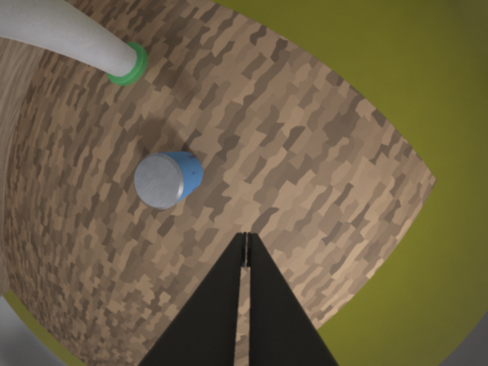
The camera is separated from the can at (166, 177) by 24.8cm.
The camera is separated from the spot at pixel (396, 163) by 33.6cm.
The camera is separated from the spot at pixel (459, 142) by 90.8cm.
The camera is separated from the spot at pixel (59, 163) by 36.8cm.
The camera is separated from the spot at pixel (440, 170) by 95.2cm.
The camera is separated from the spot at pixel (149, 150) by 35.4cm.
